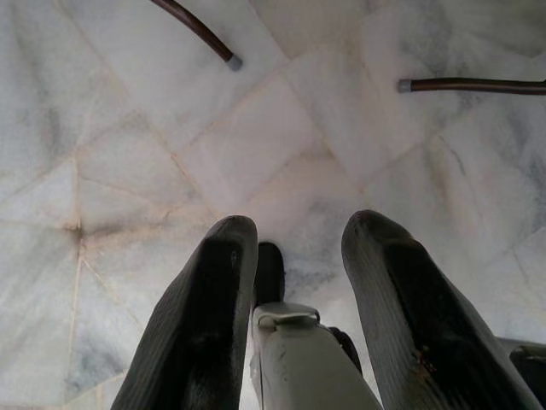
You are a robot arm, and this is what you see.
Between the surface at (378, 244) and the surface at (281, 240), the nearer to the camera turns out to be the surface at (378, 244).
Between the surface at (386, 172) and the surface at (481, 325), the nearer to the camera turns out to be the surface at (481, 325).
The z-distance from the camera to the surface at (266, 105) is 684 mm.
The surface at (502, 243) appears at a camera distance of 712 mm.
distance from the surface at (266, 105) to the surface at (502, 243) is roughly 557 mm
